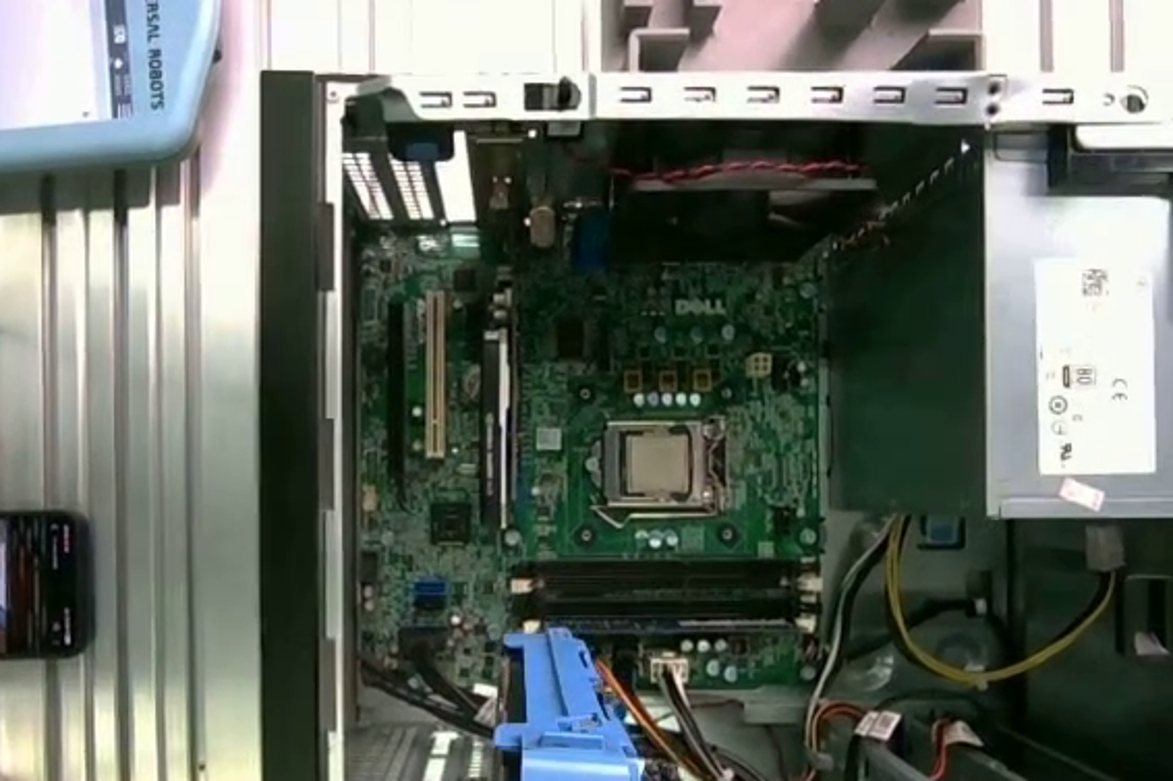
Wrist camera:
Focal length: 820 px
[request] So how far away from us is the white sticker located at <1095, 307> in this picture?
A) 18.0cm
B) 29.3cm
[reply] B
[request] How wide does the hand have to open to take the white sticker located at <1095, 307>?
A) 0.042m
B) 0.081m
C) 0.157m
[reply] A
